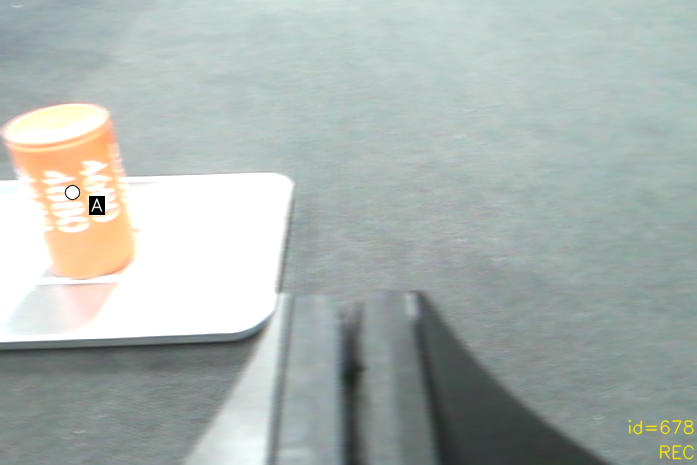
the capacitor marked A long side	9 centimeters.
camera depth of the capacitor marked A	29 centimeters.
